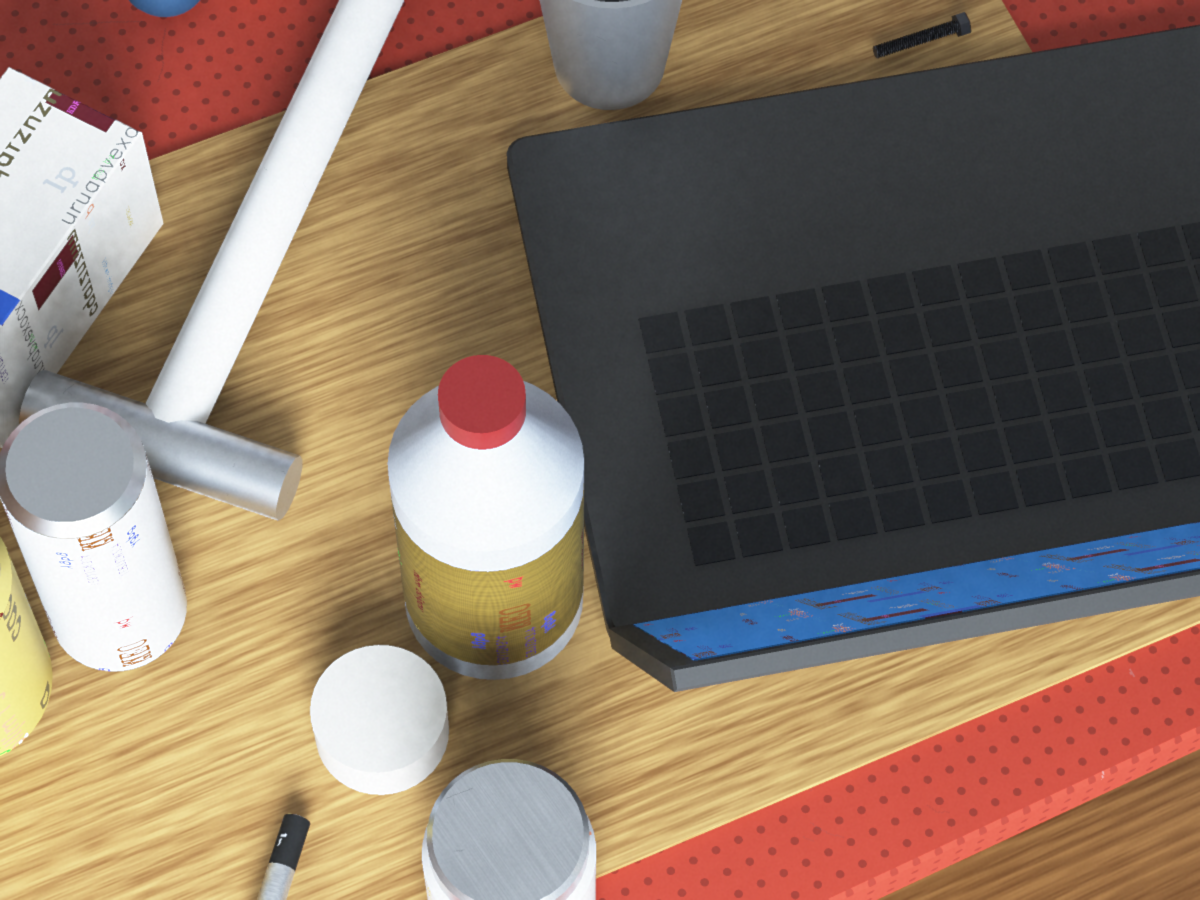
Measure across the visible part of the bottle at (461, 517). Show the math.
Actual span ≈ 6.8 cm
Endpoints: (394, 517), (583, 517)
Span in the image = 583 - 394 = 189 px
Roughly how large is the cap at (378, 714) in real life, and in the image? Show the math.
Actual span ≈ 5.6 cm
Endpoints: (371, 646), (387, 793)
Span in the image = √((387 - 371)² + (793 - 646)²) = 148 px
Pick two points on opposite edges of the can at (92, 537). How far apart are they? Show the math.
Actual span ≈ 5.2 cm
Endpoints: (25, 560), (163, 514)
Span in the image = √((163 - 25)² + (560 - 514)²) = 145 px
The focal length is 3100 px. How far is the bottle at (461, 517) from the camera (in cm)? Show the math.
Depth = focal length × actual span / span in the image = 3100 × 6.8 / 189 = 111.5 cm
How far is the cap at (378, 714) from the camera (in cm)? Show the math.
Depth = focal length × actual span / span in the image = 3100 × 5.6 / 148 = 117.3 cm
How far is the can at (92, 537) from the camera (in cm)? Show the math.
Depth = focal length × actual span / span in the image = 3100 × 5.2 / 145 = 111.2 cm
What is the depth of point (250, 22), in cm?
133.5
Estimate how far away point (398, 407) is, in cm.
125.2
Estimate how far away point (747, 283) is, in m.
1.26
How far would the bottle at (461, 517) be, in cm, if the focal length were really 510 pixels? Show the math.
Depth = focal length × actual span / span in the image = 510 × 6.8 / 189 = 18.3 cm
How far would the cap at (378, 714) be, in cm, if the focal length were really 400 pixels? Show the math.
Depth = focal length × actual span / span in the image = 400 × 5.6 / 148 = 15.1 cm
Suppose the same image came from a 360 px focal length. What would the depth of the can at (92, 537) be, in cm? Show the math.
Depth = focal length × actual span / span in the image = 360 × 5.2 / 145 = 12.9 cm
